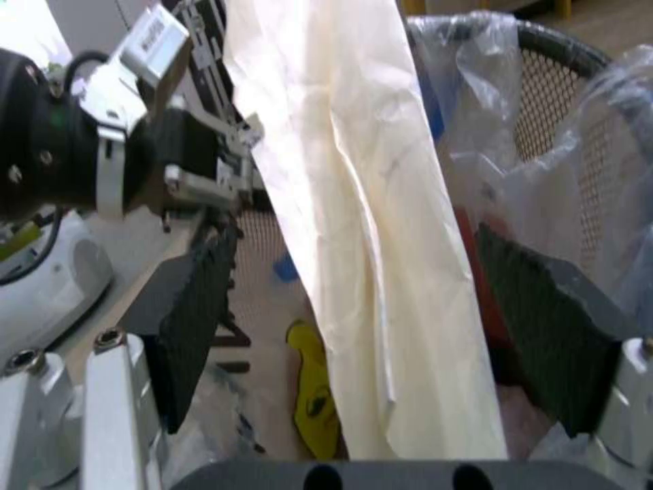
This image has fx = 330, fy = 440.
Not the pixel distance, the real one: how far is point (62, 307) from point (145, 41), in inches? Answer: 48.7 in
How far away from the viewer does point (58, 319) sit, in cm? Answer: 108.6 cm
